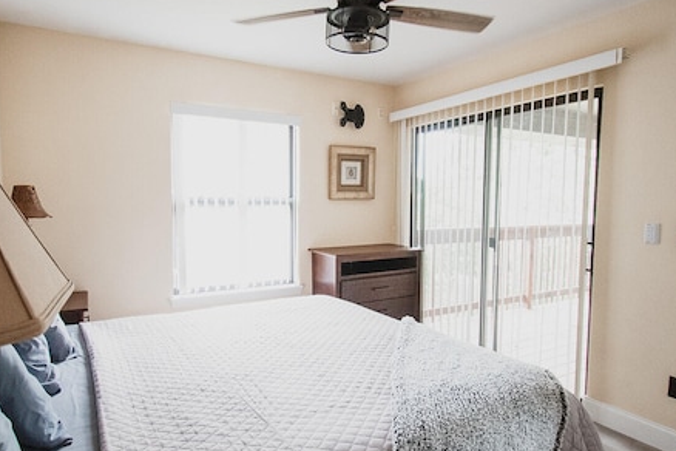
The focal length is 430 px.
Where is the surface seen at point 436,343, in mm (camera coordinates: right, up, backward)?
(451, -546, -1992)

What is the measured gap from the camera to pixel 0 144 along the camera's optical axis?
108 inches

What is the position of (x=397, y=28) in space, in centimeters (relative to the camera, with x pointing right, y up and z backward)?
(39, 132, -292)

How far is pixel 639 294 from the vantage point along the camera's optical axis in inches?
101

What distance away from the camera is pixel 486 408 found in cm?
143

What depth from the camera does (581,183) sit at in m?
2.80

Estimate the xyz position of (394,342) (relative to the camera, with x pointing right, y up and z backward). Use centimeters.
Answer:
(27, -55, -204)

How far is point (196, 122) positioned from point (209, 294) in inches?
54.4

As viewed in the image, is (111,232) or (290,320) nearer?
(290,320)

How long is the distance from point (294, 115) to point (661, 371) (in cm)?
316

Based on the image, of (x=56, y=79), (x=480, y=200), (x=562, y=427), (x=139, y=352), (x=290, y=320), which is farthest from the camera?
(x=480, y=200)

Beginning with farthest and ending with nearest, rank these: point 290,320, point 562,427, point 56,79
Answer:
point 56,79
point 290,320
point 562,427

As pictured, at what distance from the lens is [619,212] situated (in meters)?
2.64

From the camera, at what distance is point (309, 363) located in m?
1.79

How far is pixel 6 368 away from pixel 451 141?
11.0ft

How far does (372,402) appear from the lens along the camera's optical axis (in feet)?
4.79

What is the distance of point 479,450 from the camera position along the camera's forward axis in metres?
1.34

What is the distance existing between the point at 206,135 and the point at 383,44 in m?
1.93

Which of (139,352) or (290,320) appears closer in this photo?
(139,352)

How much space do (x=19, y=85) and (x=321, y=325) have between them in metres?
2.51

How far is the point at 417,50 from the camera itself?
3334 millimetres

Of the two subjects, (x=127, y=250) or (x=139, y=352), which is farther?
(x=127, y=250)

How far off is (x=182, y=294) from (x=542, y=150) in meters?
2.87
